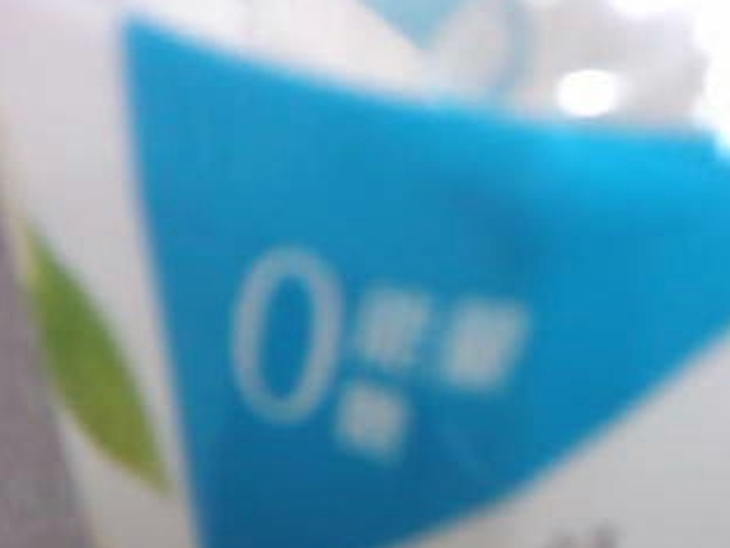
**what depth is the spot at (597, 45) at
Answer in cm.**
13.3 cm

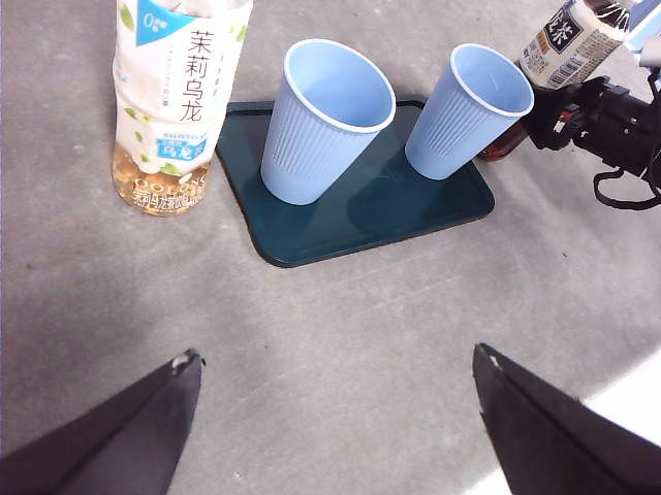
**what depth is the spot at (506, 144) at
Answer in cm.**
51.0 cm

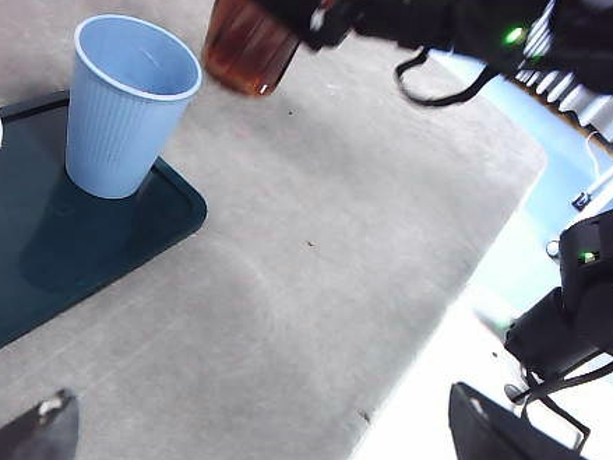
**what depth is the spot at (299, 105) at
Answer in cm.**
69.8 cm

